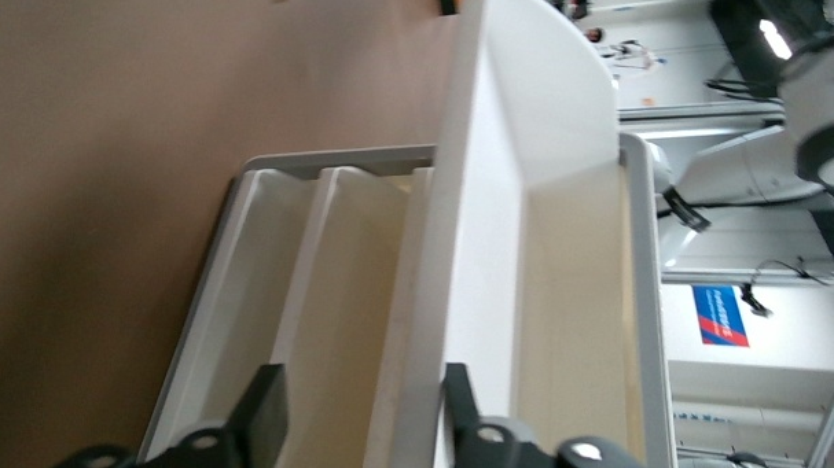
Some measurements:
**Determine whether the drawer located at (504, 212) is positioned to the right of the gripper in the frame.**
yes

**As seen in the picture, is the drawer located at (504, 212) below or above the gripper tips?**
above

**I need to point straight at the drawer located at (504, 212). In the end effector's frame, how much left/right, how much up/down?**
right: 7.1 cm, up: 3.7 cm

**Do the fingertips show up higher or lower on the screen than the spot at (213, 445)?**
higher

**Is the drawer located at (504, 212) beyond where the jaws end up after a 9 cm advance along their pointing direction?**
yes

